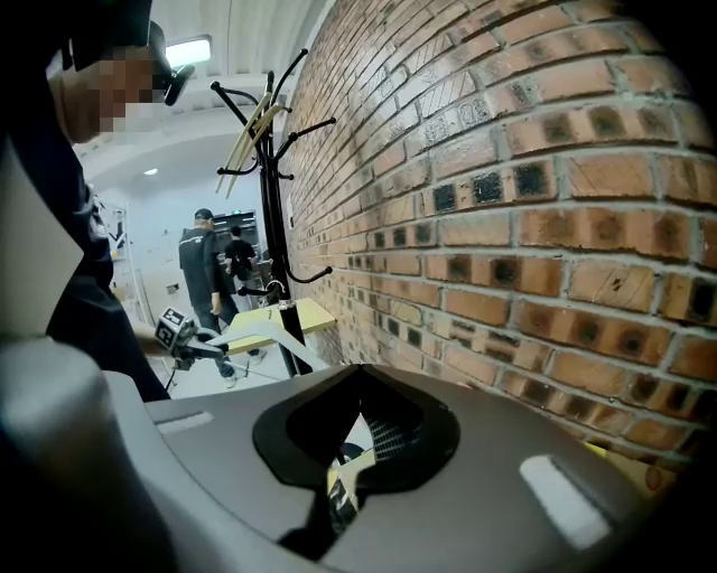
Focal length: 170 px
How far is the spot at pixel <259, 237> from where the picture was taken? 5.391 metres.
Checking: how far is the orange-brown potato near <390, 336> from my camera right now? I don't see the orange-brown potato anywhere in the frame.
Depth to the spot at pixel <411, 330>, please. 0.403 metres.
